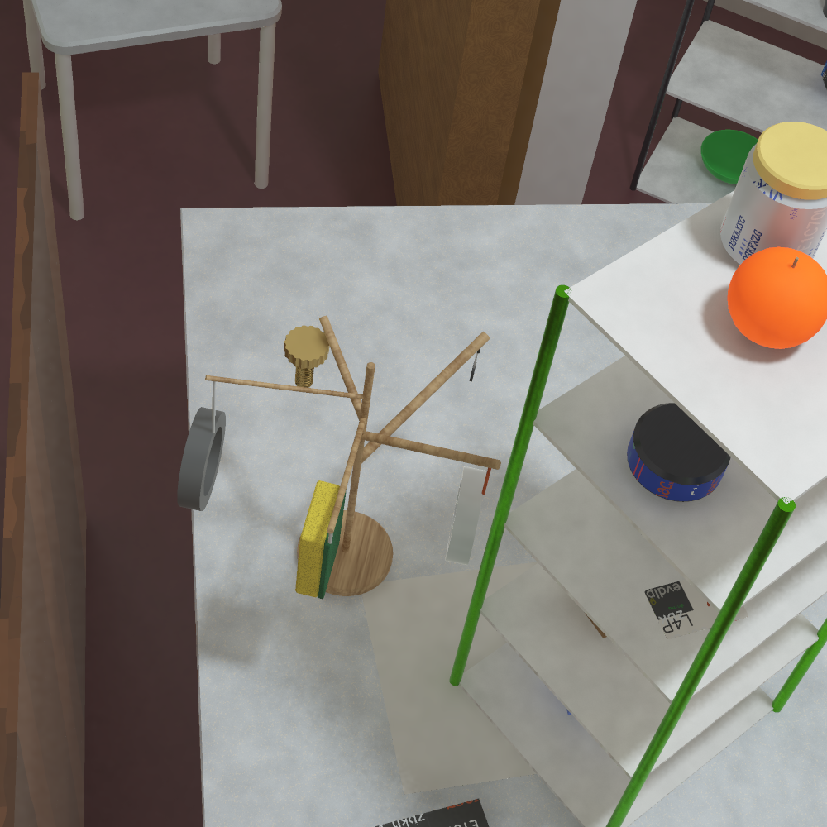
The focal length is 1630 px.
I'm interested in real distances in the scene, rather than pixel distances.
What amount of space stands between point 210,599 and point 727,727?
60.6cm

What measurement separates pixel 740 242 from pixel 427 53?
169.9 cm

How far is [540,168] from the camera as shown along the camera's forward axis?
2.990 meters

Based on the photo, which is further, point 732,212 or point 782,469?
point 732,212

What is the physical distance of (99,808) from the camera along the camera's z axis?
2.537 m

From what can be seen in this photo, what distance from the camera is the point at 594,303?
128.7cm

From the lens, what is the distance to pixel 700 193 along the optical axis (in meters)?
3.456

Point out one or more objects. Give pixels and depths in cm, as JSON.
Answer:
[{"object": "jar", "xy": [780, 193], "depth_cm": 125.2}]

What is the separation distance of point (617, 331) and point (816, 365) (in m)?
0.158

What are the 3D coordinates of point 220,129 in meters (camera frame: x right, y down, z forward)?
(-0.407, -0.598, 3.427)

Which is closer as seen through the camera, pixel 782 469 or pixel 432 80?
pixel 782 469

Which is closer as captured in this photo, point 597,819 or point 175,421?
point 597,819

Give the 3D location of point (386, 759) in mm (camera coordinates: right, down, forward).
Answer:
(-29, 378, 1779)

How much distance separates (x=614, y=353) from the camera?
2149mm

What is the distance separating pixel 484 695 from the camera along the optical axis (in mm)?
1830

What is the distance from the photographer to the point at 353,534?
1.926 metres

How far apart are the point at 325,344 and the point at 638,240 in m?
0.702

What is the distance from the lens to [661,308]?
1.292m
